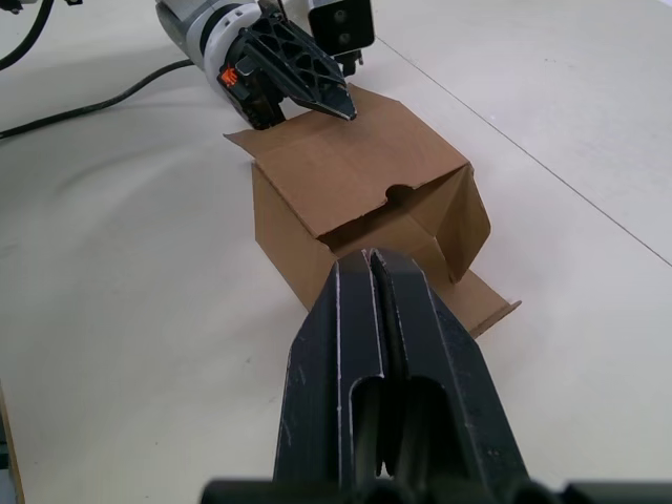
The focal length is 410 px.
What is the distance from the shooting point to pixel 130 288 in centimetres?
25.1

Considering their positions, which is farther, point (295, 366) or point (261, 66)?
point (261, 66)

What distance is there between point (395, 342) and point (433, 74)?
1.284 feet

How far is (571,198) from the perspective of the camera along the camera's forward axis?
301 millimetres

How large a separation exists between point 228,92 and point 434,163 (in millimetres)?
137

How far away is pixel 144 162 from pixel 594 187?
0.35 meters

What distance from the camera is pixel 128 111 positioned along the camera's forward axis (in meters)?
0.35

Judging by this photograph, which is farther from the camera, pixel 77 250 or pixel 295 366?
pixel 77 250

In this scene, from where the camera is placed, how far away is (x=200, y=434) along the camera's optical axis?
0.20 metres

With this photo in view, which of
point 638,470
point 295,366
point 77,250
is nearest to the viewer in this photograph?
point 295,366

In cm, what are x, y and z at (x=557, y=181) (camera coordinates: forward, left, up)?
(31.3, -18.0, 5.1)

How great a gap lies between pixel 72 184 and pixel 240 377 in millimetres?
198

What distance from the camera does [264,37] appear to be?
0.23 metres

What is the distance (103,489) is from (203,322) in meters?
0.09

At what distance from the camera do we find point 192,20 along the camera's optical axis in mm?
260

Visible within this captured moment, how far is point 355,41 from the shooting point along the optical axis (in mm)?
269

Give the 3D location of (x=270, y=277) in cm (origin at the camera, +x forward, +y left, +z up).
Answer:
(25.9, 3.5, -1.9)

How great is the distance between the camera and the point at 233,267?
0.861 feet

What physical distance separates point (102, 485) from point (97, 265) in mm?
129

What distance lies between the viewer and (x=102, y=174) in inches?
12.09

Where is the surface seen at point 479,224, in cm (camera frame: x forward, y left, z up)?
(22.1, -8.3, 1.2)

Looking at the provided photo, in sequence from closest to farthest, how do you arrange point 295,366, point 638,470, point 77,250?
point 295,366
point 638,470
point 77,250

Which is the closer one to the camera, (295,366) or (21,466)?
(295,366)
